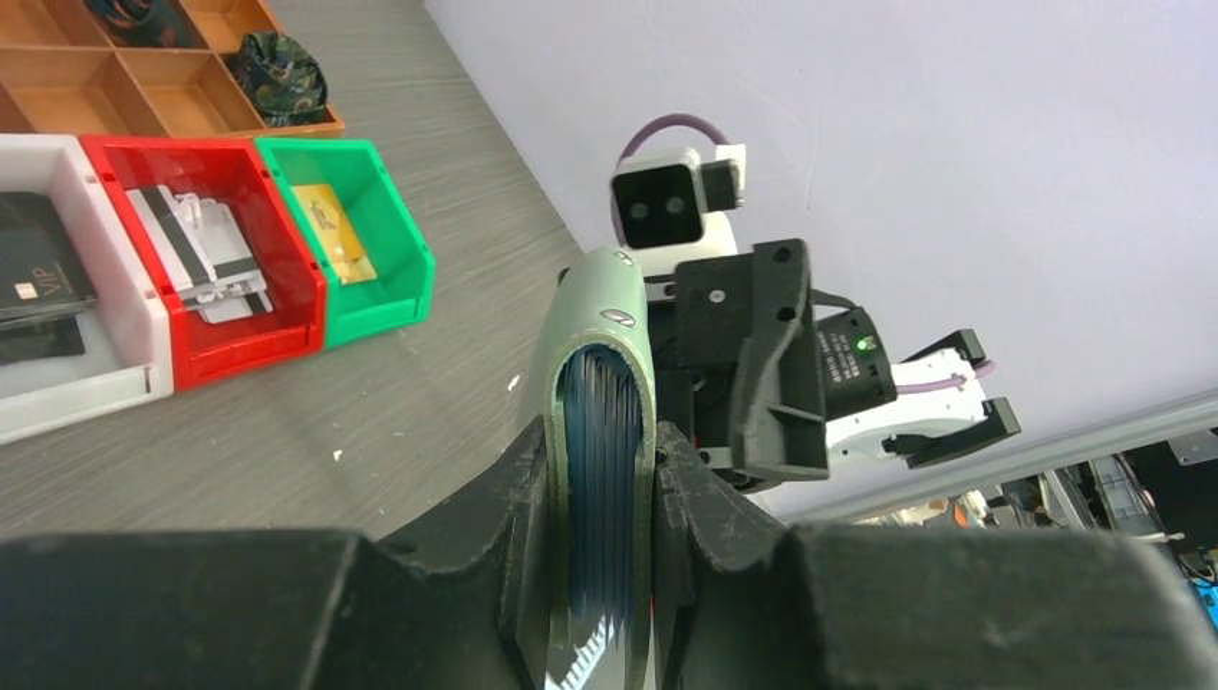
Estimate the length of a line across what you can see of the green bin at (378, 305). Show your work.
True span ≈ 18.4 cm
Edges: (323, 140), (389, 328)
Apparent span = √((389 − 323)² + (328 − 140)²) = 199 px
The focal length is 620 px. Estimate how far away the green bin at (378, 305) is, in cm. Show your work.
Distance = focal length × true span ÷ apparent span = 620 × 18.4 ÷ 199 = 57.3 cm
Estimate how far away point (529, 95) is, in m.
0.921
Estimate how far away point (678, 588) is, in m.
0.079
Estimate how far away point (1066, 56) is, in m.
0.644
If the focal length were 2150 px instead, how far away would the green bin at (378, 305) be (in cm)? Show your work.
Distance = focal length × true span ÷ apparent span = 2150 × 18.4 ÷ 199 = 198.8 cm
